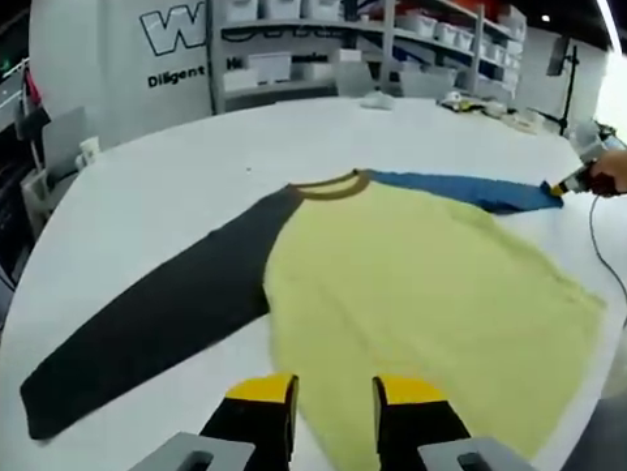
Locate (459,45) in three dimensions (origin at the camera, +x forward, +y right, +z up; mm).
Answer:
(2373, 1657, 2311)

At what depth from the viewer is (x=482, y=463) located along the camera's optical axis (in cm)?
4.2

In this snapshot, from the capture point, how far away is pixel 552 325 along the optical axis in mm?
200

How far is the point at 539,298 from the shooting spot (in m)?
0.231

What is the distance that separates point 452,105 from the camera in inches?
41.28

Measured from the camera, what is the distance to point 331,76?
2.123m

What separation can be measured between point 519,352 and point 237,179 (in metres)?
0.464

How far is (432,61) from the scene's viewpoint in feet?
9.832

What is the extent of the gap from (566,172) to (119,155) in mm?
1391

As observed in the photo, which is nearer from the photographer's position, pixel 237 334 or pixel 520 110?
pixel 237 334

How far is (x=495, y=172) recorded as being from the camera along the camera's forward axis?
1.651ft

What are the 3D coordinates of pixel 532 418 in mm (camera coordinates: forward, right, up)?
(133, 175, -146)

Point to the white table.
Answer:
(174, 175)

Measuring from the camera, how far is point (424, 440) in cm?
5.8

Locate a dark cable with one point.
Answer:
(609, 268)

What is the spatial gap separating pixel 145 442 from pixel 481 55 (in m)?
4.301

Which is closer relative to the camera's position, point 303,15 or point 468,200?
point 468,200

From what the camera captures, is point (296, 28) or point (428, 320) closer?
point (428, 320)

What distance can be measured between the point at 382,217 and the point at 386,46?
2.432 meters
